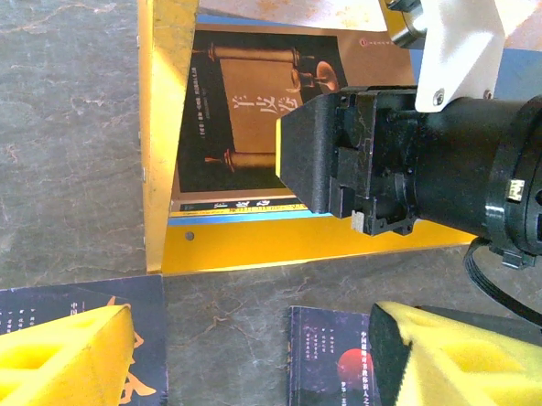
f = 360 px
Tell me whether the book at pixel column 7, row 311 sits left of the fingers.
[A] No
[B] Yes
B
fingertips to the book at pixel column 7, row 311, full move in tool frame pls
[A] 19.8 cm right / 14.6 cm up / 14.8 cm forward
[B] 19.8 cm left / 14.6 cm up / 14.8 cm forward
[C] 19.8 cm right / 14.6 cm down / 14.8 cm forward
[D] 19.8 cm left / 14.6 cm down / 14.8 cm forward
D
